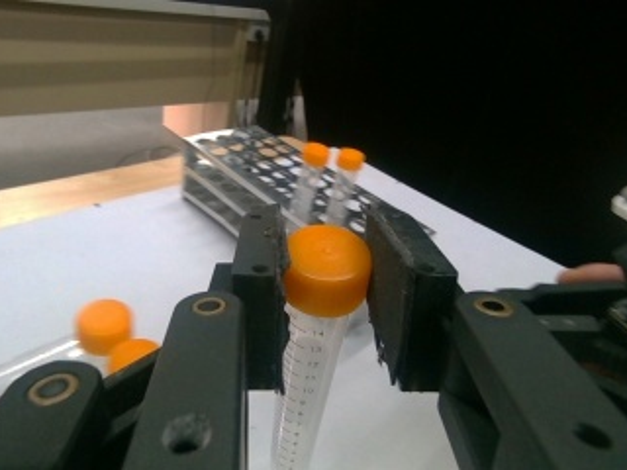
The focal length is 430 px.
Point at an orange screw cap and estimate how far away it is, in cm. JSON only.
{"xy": [330, 259], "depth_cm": 9.7}
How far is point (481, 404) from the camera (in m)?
0.07
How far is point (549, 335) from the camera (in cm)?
6.3
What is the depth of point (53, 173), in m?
1.81
